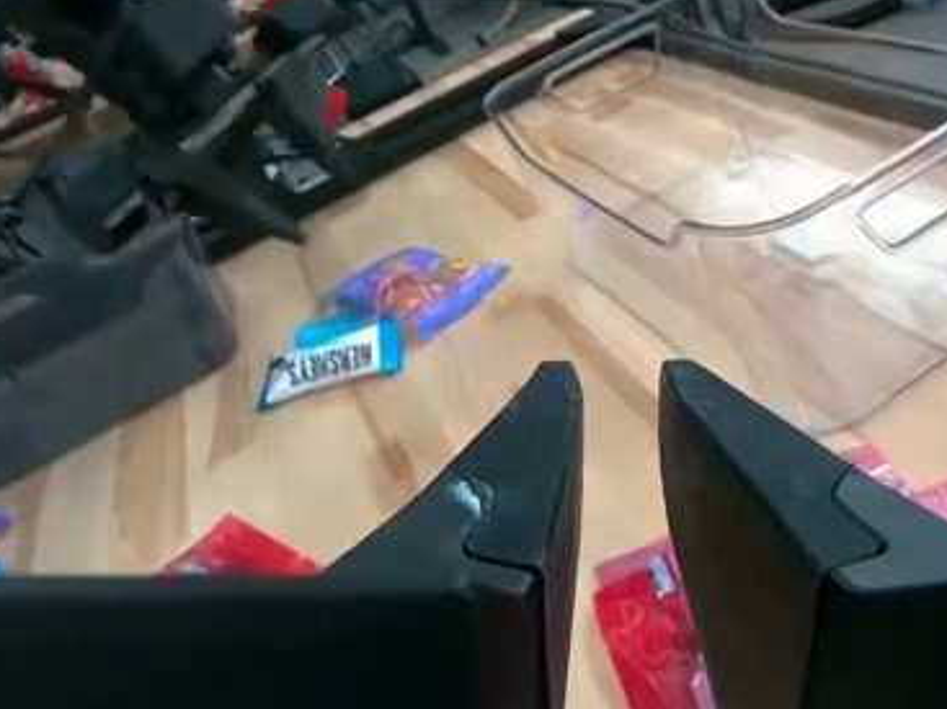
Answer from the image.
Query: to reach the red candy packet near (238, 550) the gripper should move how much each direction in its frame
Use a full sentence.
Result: For the tool tip to get to the red candy packet near (238, 550), move it 5.5 inches left, 6.7 inches down and 7.0 inches forward.
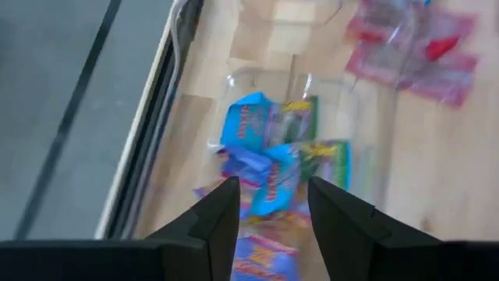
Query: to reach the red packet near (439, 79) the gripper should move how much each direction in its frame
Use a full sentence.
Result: For the tool tip to get to the red packet near (439, 79), move it 6.7 inches right, 1.2 inches up and 6.0 inches forward.
